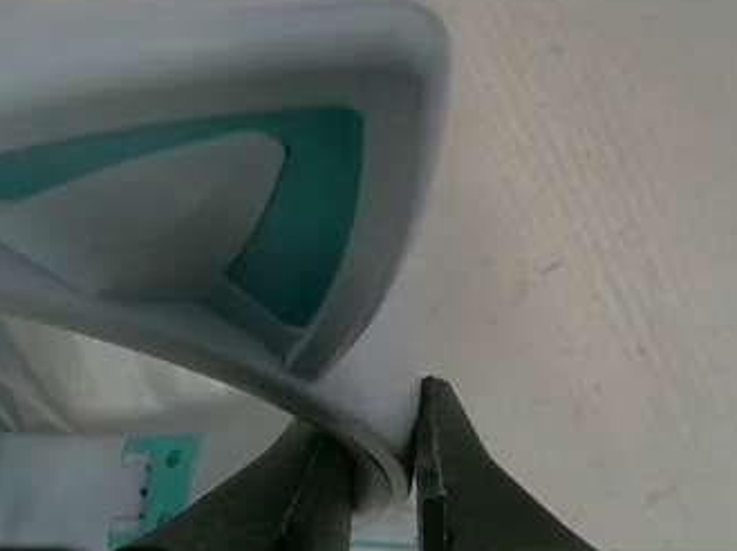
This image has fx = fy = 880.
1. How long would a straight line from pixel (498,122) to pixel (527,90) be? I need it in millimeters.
~10 mm
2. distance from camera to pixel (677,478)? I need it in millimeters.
~214 mm
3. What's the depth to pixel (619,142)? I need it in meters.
~0.200 m
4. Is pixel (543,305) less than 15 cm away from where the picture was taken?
no
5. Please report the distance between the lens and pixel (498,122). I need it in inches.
~7.9 in
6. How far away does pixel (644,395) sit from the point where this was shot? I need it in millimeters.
~210 mm
